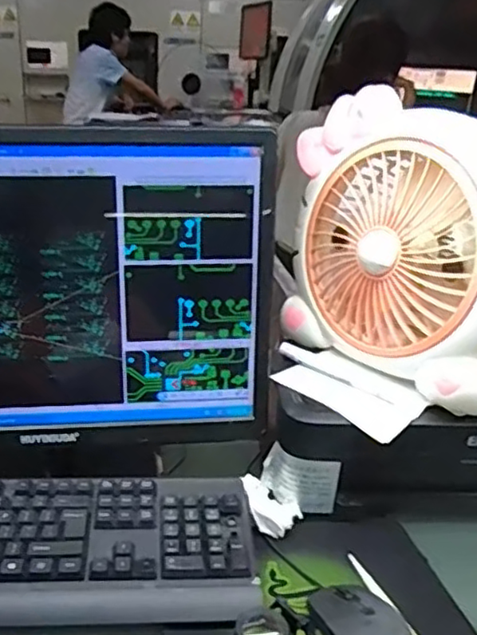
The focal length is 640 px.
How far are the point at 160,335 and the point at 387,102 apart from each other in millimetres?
304

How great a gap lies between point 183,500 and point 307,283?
0.269 metres

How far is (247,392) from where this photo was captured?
64.5 centimetres

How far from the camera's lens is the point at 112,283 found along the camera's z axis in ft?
1.987

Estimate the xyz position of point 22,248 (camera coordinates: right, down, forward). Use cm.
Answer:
(-20.1, -6.3, 58.8)

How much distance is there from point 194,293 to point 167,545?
0.236 metres

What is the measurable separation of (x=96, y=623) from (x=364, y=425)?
0.292 m

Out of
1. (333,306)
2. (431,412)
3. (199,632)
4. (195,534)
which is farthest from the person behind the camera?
(333,306)

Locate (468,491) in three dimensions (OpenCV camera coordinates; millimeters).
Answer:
(229, 175, 637)

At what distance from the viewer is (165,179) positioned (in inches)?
23.38

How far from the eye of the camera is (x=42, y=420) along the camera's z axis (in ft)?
2.001

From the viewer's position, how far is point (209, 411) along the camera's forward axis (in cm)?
64.5

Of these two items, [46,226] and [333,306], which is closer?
[46,226]

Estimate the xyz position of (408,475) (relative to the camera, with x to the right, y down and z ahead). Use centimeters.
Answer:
(16.5, 15.5, 61.9)

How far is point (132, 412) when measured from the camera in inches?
24.78

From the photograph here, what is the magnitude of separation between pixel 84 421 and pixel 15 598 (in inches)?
7.31

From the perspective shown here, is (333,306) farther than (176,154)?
Yes

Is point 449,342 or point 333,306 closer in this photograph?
point 449,342

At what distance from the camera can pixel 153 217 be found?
600 mm

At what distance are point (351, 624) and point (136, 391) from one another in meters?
0.294

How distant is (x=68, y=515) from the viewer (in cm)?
55.7

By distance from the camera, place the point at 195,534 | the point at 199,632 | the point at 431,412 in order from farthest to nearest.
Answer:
the point at 431,412
the point at 195,534
the point at 199,632

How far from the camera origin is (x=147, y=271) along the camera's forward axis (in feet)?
1.993
